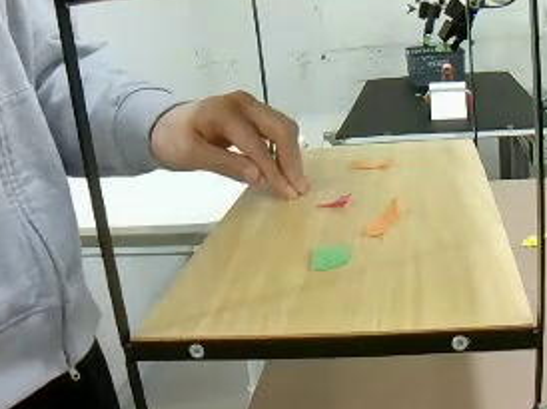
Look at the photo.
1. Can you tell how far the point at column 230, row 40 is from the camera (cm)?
342.6
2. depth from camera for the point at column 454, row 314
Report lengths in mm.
333
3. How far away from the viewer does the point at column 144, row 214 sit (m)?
1.070
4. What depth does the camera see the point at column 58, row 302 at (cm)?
59.5
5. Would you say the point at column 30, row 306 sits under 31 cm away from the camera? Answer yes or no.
No.
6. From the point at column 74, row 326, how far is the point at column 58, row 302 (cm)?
4.1
